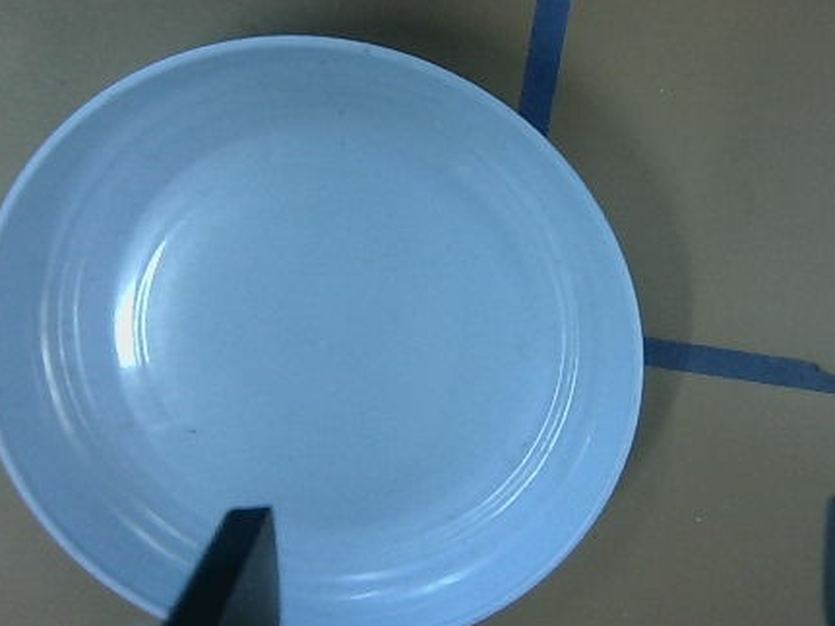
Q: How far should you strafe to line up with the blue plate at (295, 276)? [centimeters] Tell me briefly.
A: 7.0 cm left, approximately.
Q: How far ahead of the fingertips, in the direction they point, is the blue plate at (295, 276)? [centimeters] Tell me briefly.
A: Still 12.4 cm.
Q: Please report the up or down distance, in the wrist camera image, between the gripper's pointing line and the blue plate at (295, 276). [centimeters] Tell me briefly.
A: Target offset 2.3 cm up.
